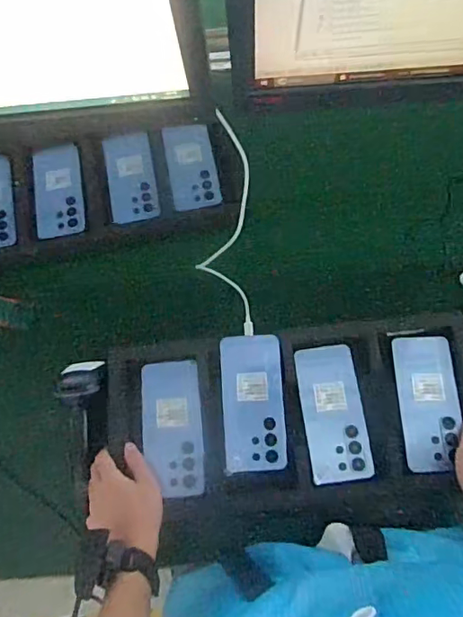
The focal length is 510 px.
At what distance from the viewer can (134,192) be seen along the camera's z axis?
81.8 cm

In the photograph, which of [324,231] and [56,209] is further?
[56,209]

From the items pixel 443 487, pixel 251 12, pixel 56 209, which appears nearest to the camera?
pixel 251 12

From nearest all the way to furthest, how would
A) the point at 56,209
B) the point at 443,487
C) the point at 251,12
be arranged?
1. the point at 251,12
2. the point at 443,487
3. the point at 56,209

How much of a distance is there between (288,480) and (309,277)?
0.263 meters

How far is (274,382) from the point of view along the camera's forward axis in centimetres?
68.3

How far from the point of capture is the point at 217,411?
0.683 meters

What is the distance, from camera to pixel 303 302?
0.702 meters

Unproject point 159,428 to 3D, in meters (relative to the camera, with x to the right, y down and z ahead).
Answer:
(-0.094, 0.155, 0.686)

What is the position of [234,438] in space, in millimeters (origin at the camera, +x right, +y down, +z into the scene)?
(4, 165, 675)

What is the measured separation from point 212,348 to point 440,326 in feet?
1.017

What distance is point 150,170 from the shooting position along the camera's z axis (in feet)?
2.726

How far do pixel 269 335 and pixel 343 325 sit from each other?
10.4 centimetres

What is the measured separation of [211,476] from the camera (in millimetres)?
667

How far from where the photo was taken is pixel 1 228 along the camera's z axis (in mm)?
803

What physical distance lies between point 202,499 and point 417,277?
16.04 inches

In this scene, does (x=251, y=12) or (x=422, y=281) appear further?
(x=422, y=281)

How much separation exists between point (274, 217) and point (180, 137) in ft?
0.883

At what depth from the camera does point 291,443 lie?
2.211 ft

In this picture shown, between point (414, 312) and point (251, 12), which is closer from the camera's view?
point (251, 12)

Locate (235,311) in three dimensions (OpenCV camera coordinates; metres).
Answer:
(0.005, 0.003, 0.698)

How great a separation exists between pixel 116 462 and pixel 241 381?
18.5 cm

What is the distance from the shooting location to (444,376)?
687 mm
